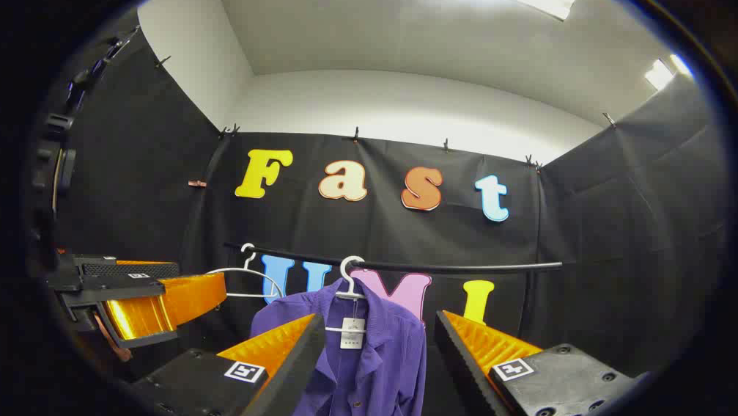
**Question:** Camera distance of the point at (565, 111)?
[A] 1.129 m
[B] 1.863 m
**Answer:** B

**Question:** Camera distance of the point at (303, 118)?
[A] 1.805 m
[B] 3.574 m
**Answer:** A

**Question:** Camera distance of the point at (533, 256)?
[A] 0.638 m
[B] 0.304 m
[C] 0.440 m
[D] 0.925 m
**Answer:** D

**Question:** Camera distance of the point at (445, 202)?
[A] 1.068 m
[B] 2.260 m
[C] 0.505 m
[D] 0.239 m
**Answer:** A

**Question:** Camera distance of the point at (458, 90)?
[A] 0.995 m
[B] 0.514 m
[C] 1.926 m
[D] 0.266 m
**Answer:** C

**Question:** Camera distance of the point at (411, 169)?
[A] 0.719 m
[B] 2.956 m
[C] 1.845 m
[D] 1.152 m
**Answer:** D

